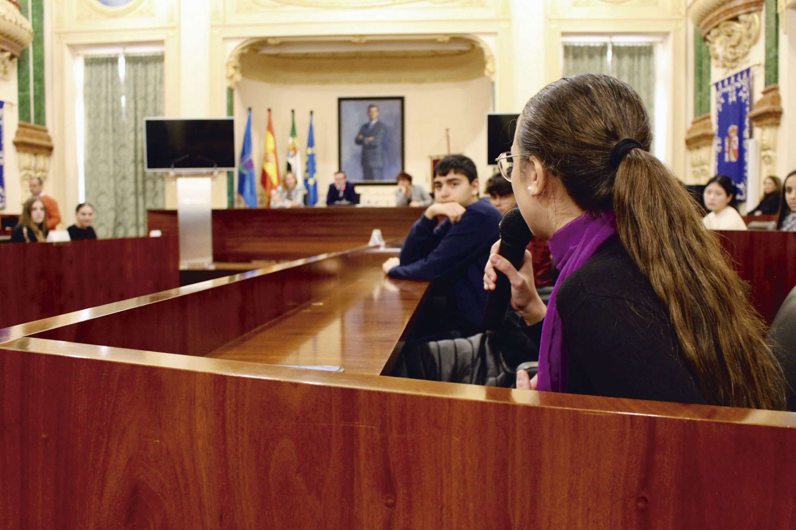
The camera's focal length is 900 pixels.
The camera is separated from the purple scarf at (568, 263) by 170.4 centimetres.
